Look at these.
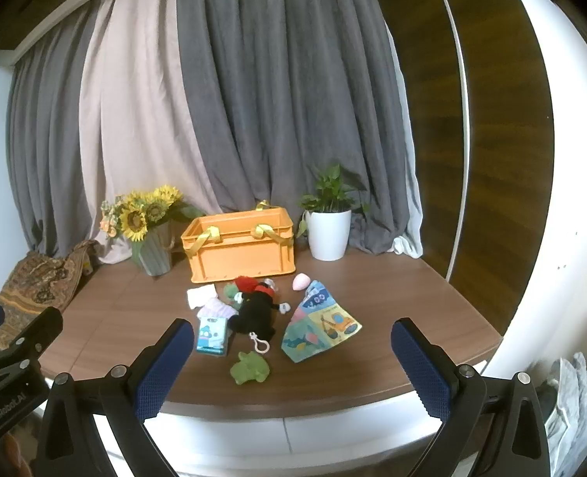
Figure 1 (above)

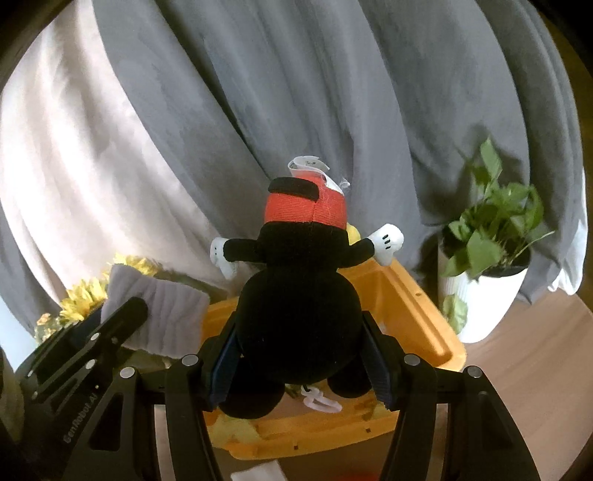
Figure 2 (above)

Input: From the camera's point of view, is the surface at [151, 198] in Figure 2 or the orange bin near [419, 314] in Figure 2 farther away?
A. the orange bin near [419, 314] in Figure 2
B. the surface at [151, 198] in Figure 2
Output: B
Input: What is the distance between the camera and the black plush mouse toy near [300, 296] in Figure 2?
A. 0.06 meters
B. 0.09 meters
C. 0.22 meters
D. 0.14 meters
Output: B
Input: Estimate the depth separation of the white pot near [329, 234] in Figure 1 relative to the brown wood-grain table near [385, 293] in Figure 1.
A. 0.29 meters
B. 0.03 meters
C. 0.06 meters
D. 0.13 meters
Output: D
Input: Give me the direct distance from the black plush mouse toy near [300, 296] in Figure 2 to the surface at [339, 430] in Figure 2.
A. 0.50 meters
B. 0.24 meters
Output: B
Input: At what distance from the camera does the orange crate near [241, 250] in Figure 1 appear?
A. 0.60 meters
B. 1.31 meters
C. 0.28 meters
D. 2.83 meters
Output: A
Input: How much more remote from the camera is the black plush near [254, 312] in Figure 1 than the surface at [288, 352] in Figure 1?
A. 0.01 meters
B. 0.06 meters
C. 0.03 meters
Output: B
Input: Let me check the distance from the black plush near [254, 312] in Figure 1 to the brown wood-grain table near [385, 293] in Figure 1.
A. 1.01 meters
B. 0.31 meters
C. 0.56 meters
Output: B
